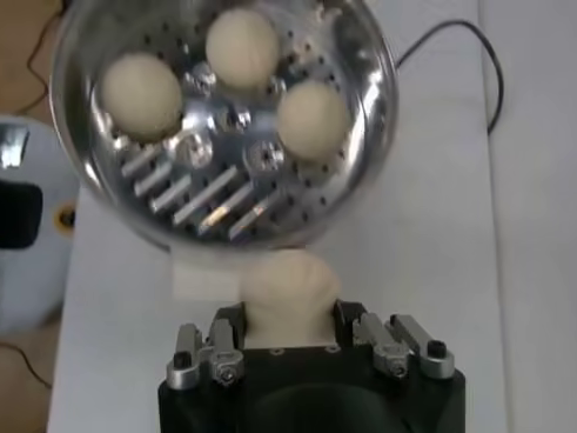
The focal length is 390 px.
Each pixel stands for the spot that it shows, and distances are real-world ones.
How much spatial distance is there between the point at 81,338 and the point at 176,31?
0.377m

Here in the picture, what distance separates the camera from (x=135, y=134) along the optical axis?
36.6 centimetres

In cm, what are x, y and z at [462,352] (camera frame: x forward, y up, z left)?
(54.1, -18.8, -24.1)

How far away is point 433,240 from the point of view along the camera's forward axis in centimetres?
57.1

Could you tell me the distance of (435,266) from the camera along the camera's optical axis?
1.846 feet

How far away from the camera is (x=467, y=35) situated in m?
0.635

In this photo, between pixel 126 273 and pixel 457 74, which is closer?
pixel 126 273

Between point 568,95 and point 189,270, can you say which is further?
point 568,95

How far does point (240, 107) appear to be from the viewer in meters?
0.401

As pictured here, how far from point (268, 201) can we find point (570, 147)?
1.731 ft

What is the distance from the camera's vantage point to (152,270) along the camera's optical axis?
0.495 metres

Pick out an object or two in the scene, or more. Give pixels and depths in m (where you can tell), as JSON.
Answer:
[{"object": "tray", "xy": [246, 200], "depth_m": 0.383}, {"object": "bun", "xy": [290, 298]}]

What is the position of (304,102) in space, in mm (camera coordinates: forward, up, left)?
(363, 105, -15)

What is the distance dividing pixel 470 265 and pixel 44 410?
1218mm

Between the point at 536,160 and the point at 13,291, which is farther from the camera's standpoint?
the point at 13,291

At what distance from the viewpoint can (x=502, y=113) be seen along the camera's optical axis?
615mm

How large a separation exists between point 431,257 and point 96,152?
455 mm

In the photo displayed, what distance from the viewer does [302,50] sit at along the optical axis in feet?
1.392
